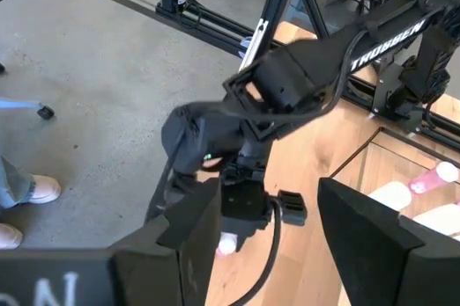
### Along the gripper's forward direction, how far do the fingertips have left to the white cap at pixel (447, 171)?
approximately 24.2 cm

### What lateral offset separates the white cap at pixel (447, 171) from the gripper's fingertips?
26.5 cm right

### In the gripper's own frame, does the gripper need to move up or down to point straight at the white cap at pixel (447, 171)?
down

